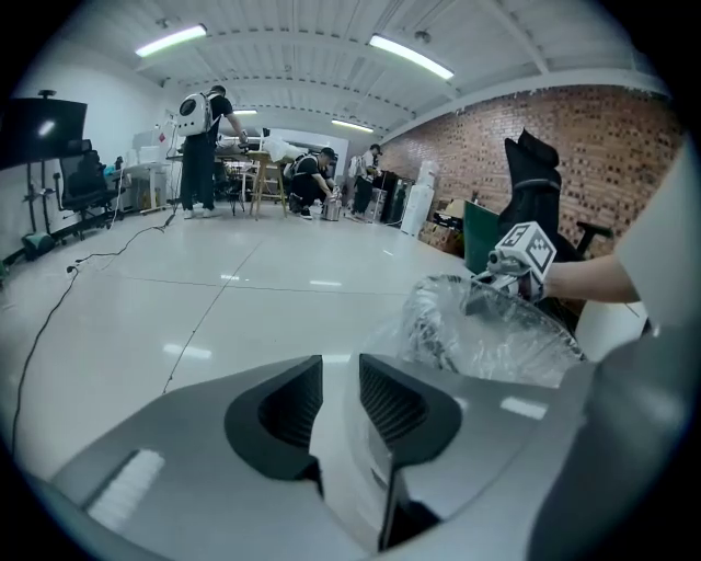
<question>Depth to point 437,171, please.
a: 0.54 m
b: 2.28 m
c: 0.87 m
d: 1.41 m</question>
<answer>b</answer>
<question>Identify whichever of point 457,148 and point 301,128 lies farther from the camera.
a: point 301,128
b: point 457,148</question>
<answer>a</answer>
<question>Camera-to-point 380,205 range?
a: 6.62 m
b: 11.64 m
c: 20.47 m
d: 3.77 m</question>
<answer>d</answer>
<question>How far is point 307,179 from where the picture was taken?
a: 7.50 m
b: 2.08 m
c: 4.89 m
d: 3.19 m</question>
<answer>b</answer>
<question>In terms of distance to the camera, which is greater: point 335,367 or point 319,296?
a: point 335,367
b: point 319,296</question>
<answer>b</answer>
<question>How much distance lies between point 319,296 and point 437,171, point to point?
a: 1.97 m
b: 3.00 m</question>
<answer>b</answer>
